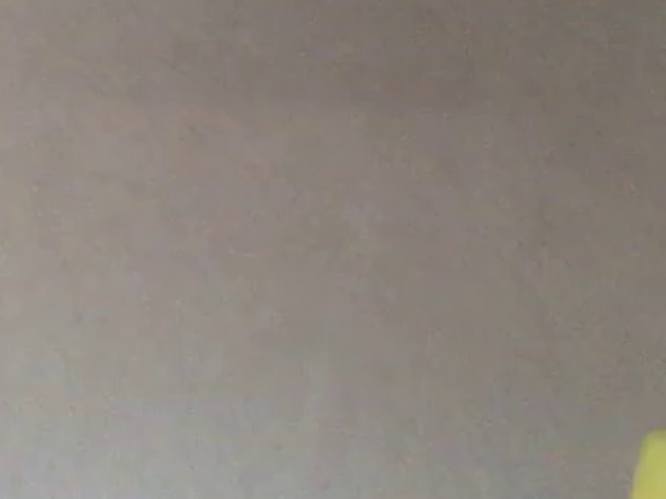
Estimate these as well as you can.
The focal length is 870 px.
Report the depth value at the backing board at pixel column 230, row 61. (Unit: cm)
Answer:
Around 14.0 cm.
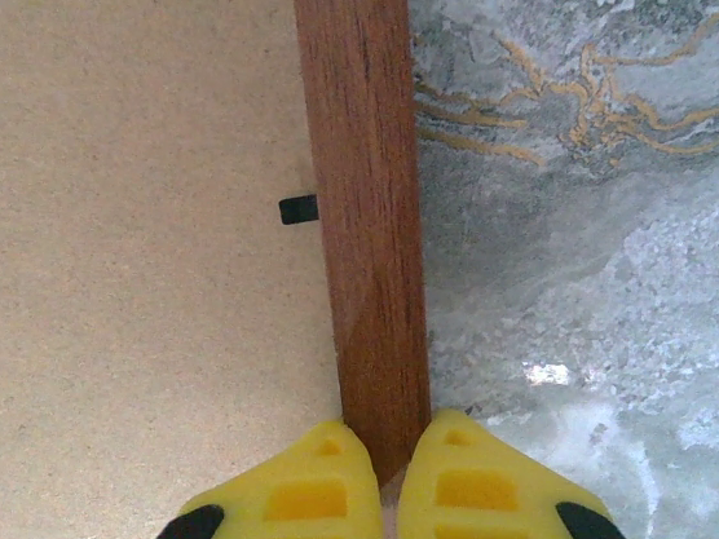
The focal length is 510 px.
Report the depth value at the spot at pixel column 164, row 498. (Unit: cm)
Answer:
Around 12.0 cm.
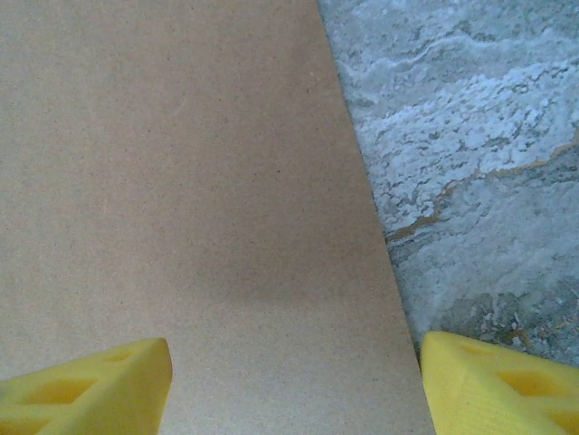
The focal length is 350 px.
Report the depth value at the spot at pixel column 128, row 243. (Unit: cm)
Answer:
Around 12.1 cm.
